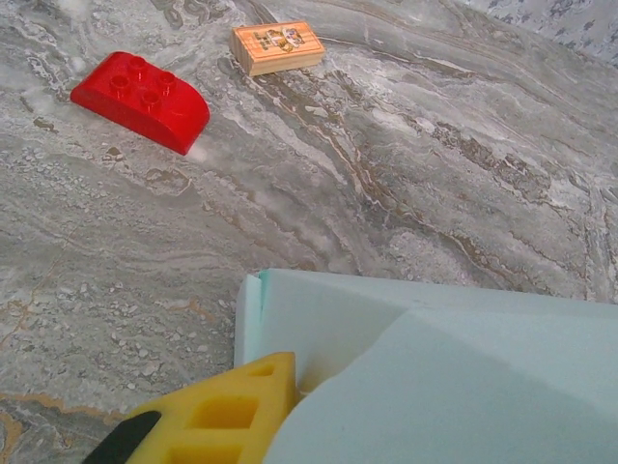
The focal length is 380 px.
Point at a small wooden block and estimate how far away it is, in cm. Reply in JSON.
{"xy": [278, 47], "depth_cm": 25.1}
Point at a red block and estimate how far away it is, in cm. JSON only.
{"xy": [140, 100], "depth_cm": 19.0}
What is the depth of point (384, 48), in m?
0.322
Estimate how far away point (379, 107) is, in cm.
28.7
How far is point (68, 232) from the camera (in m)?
0.170
